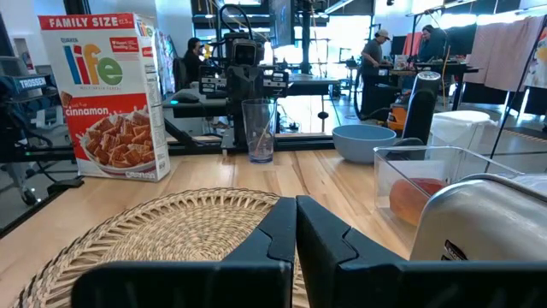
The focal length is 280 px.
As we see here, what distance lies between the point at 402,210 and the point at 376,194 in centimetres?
6.5

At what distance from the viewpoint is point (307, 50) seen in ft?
5.14

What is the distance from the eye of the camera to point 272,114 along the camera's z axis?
652mm

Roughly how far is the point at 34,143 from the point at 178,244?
0.67 metres

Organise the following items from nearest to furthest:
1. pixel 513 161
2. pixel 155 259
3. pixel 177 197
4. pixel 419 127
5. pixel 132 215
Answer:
pixel 155 259, pixel 132 215, pixel 177 197, pixel 419 127, pixel 513 161

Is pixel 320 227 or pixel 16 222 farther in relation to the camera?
pixel 16 222

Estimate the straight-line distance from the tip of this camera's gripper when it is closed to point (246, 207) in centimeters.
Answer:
36.9

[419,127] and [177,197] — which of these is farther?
[419,127]

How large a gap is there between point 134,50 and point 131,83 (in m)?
0.06

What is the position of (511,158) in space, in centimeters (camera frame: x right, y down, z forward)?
(254.0, 3.1, 289.7)

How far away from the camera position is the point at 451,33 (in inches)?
174.09

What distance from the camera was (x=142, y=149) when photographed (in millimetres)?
553

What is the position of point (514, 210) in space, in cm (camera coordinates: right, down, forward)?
(11.2, 2.5, 12.6)

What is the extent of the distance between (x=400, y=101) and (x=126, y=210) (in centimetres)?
433.1

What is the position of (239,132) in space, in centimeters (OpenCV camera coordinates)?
(-8.5, -6.3, 74.2)

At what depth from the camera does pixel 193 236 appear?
39.2 centimetres

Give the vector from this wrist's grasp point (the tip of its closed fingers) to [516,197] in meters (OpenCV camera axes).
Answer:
(0.110, 0.002, 0.025)

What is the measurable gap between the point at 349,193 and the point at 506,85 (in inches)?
224.40

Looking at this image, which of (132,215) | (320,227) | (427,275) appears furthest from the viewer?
(132,215)

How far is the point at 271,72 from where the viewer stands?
23.08 inches

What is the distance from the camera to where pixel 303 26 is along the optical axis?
1.50 meters

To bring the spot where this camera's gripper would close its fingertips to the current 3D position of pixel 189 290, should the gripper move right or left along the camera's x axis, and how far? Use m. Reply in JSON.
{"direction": "left", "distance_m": 0.021}

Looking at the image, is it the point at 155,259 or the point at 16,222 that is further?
the point at 16,222

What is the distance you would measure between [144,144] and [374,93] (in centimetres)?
427.9

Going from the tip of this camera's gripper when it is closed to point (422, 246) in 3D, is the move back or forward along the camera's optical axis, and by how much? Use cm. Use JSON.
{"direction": "forward", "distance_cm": 7.1}

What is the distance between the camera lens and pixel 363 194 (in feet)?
1.70

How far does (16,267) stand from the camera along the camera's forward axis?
13.61 inches
